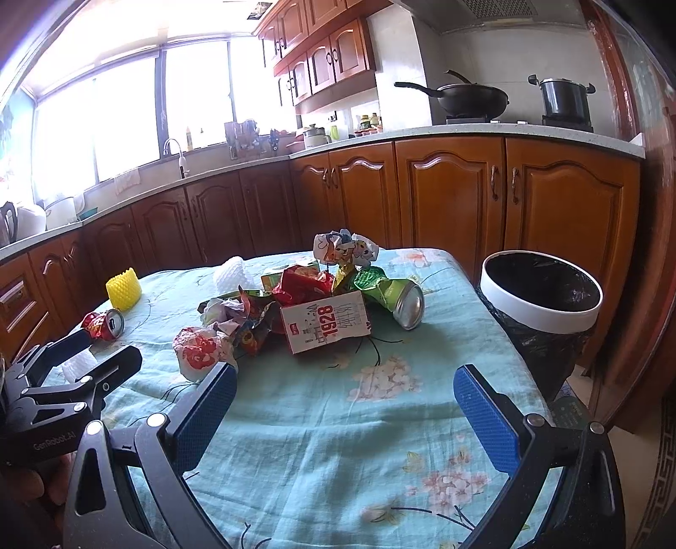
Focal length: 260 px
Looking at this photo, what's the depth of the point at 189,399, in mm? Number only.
76

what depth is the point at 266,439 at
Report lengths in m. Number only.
0.170

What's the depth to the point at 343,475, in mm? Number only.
141

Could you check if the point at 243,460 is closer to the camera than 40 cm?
Yes

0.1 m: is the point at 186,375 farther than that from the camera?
Yes

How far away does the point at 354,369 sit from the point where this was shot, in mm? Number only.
235

